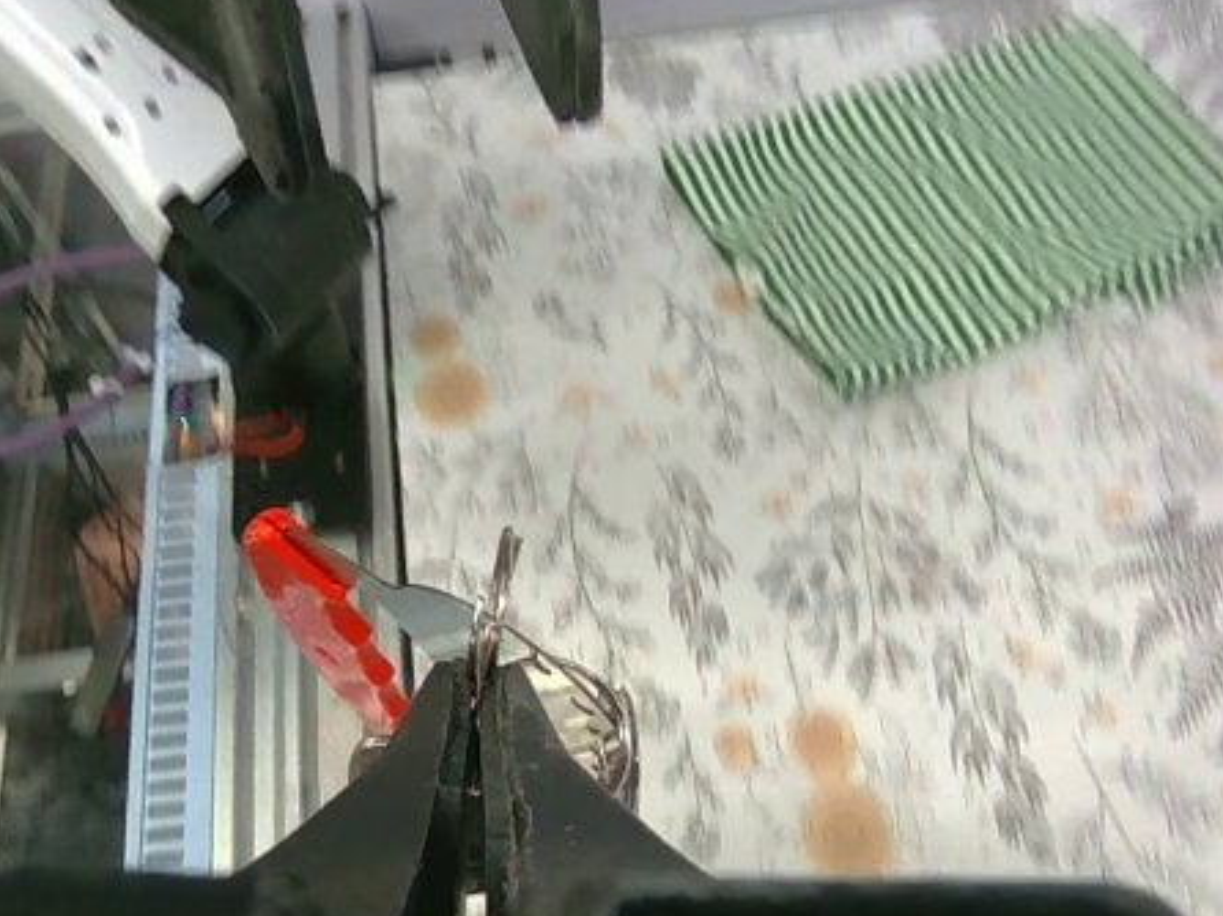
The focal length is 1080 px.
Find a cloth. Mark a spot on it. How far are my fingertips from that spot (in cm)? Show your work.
Where the fingertips would meet: pixel (481, 681), depth ~ 14.9 cm
Cloth: pixel (911, 220), depth ~ 58.6 cm
Ahead = object depth - fingertip depth = 58.6 - 14.9 = 43.7 cm
Right of the fingertips ~ 23.4 cm
Down from the fingertips ~ -19.8 cm
Total distance = sqrt(ahead**2 + right**2 + down**2) = sqrt(43.7**2 + 23.4**2 + (-19.8)**2) = 53.4 cm
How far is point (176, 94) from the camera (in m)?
0.436
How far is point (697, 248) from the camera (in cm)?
60.3
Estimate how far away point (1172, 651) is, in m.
0.478
